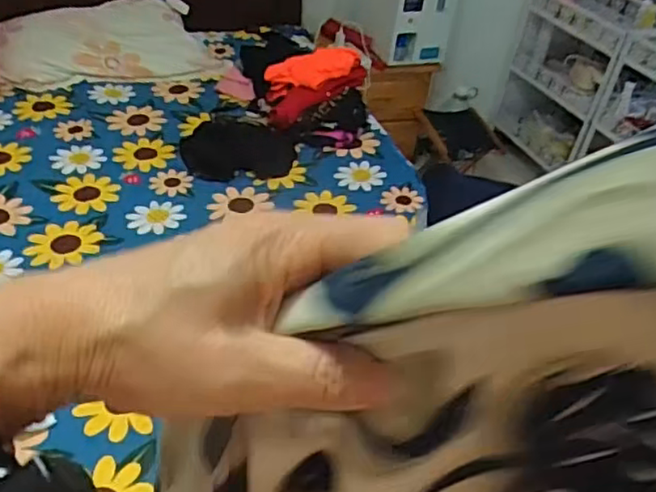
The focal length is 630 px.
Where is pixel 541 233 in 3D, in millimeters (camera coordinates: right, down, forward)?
(55, -3, 169)

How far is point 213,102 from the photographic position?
78.42 inches

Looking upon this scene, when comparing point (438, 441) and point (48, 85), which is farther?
point (48, 85)

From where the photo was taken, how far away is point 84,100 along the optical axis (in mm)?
1894

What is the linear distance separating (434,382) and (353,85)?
5.704 ft

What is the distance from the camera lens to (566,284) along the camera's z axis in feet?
0.543

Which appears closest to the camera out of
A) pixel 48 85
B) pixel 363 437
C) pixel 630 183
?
pixel 630 183

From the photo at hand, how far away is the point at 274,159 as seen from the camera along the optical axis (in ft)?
5.812

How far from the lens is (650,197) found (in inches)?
6.31

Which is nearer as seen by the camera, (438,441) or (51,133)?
(438,441)

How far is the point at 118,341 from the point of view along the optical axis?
183mm

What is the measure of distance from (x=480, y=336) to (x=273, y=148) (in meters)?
1.636

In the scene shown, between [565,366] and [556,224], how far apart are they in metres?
0.064

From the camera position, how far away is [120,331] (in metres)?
0.183

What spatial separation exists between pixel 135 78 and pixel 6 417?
201.9 cm

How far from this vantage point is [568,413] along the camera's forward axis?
0.704ft

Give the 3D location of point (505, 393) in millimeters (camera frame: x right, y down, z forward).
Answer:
(60, 50, 220)

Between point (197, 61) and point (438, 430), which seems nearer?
point (438, 430)

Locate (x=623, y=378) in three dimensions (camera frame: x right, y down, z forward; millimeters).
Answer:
(93, 42, 207)

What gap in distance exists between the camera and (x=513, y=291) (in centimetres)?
17.0

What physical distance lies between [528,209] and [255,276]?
0.271 feet

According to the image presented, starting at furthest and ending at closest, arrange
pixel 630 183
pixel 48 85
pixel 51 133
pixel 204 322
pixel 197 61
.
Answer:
pixel 197 61 → pixel 48 85 → pixel 51 133 → pixel 204 322 → pixel 630 183
